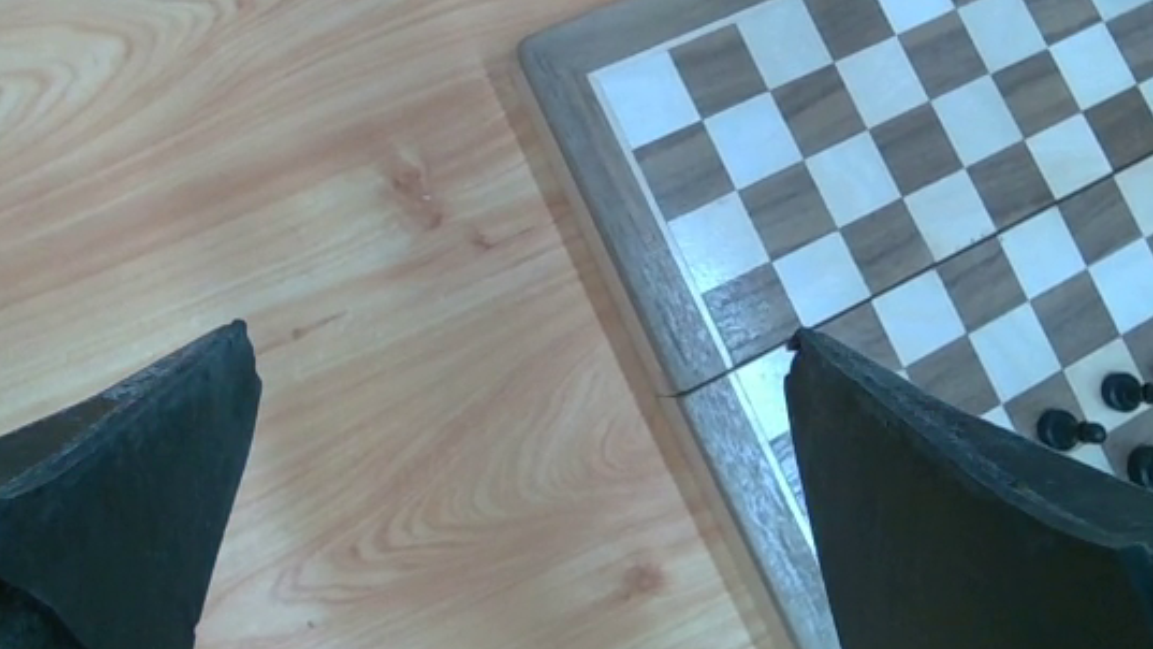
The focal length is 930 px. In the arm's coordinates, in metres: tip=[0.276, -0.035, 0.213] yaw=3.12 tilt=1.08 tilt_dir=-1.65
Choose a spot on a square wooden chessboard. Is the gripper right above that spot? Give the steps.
Square wooden chessboard: pixel (913, 142)
Going straight down, the gripper lands at: (456, 385)
Gap right in the image ~ 0.176 m
Gap up in the image ~ 0.096 m
Image right, in the arm's axes = (cos(yaw), sin(yaw)) = (cos(3.12), sin(3.12)) = (-1.000, 0.022)
Image up, in the arm's axes = (-sin(yaw), cos(yaw)) = (-0.022, -1.000)
Move = gap right * image right + gap up * image up = 0.176 * (-1.000, 0.022) + 0.096 * (-0.022, -1.000) = (-0.178, -0.092) m
Goal = tip + move = (0.276, -0.035) + (-0.178, -0.092) = (0.098, -0.127) m
Distance to move = sqrt((-0.178)**2 + (-0.092)**2) = 0.200 m
Lined up (within 0.02 m)? 0.200 >= 0.02, so no
